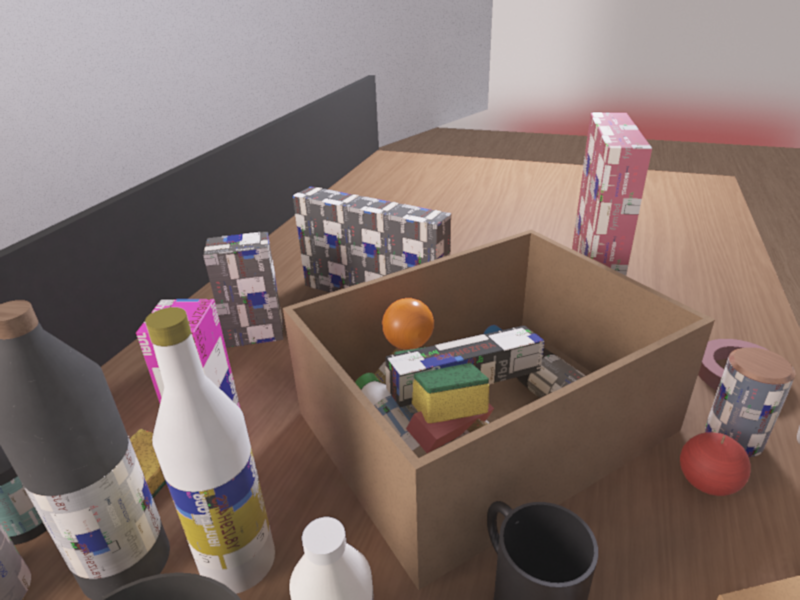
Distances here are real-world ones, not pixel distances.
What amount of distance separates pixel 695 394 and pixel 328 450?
0.507 meters

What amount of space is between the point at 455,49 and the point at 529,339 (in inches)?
189.57

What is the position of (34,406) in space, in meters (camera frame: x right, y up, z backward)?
(-0.280, -0.082, -0.431)

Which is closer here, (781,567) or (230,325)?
(781,567)

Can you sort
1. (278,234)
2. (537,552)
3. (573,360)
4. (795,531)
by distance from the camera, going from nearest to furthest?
(537,552)
(795,531)
(573,360)
(278,234)

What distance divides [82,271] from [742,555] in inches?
35.36

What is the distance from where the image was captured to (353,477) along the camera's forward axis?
25.01 inches

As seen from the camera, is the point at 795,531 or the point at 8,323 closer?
the point at 8,323

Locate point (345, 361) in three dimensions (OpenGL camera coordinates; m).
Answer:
(-0.074, -0.083, -0.764)

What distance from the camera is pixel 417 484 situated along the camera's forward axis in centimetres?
47.3

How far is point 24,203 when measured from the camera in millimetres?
2798

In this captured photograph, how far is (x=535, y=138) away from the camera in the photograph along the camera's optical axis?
4646 millimetres

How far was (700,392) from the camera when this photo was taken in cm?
78.2

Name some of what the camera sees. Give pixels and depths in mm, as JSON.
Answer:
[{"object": "sponge", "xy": [450, 392], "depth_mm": 563}, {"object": "mug", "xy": [541, 552], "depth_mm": 539}]

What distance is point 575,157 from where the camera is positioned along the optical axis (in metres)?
4.186

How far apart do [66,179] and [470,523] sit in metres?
3.079

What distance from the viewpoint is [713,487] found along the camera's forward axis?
1.995 ft

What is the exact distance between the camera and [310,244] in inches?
39.91
